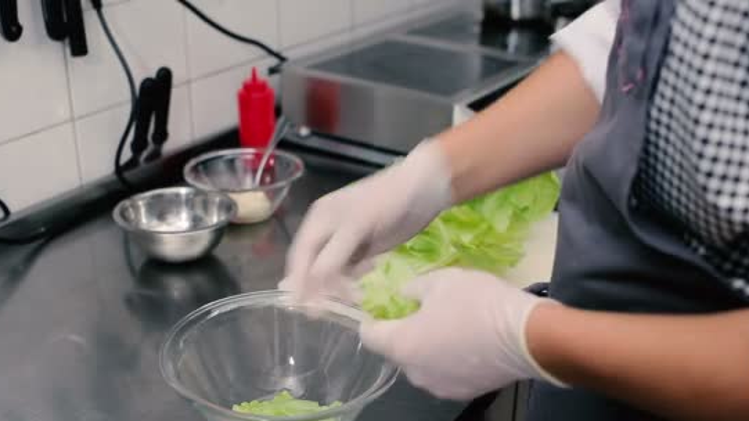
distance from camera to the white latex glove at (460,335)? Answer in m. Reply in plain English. It's about 1.28 meters away.
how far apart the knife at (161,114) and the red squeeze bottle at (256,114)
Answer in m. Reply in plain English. It comes to 0.17 meters.
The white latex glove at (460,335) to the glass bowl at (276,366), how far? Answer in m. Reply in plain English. 0.30 meters or so.
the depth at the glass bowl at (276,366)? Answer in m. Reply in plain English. The camera is 1.51 meters from the glass bowl at (276,366).
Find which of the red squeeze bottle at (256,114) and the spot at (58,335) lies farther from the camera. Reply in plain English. The red squeeze bottle at (256,114) is the farther one.
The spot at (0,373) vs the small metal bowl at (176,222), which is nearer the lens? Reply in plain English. Going with the spot at (0,373).
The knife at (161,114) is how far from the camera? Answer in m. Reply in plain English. It's 1.85 meters away.
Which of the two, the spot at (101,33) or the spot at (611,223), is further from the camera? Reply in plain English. I think the spot at (101,33).
